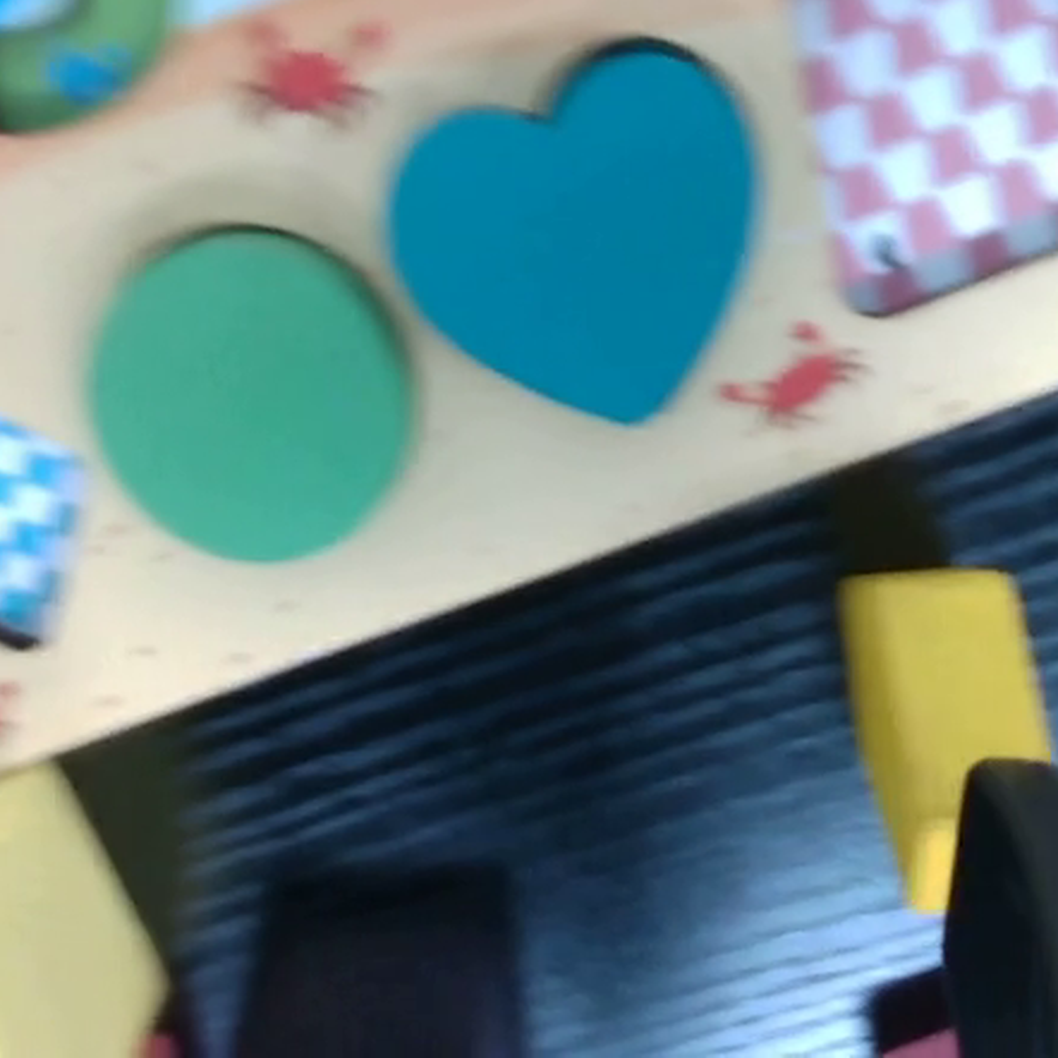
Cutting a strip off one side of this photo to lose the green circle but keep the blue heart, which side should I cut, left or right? left
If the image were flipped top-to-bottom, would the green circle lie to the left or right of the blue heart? left
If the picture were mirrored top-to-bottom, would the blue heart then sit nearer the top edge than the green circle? no
